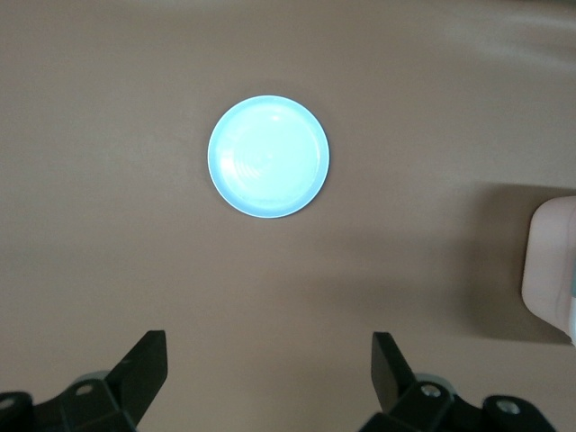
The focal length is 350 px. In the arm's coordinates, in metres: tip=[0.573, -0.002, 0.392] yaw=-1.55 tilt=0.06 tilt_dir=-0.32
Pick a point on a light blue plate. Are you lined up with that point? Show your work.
Light blue plate: pixel (268, 155)
Spot straight below the gripper: (280, 250)
Gap right in the image ≈ -0.015 m
Gap up in the image ≈ 0.148 m
Image right, in the arm's axes = (cos(yaw), sin(yaw)) = (cos(-1.55), sin(-1.55)) = (0.021, -1.000)
Image up, in the arm's axes = (-sin(yaw), cos(yaw)) = (1.000, 0.021)
Move = gap right · image right + gap up · image up = -0.015 · (0.021, -1.000) + 0.148 · (1.000, 0.021) = (0.148, 0.018) m
New position = tip + move = (0.573, -0.002) + (0.148, 0.018) = (0.721, 0.016) m
Distance to move = √(0.148² + 0.018²) = 0.149 m
Lined up (within 0.02 m)? 0.149 ≥ 0.02, so no
